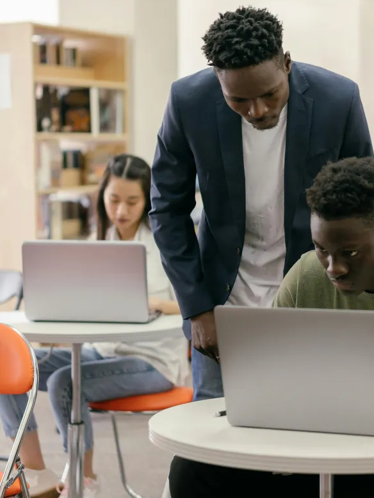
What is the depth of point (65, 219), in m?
8.052
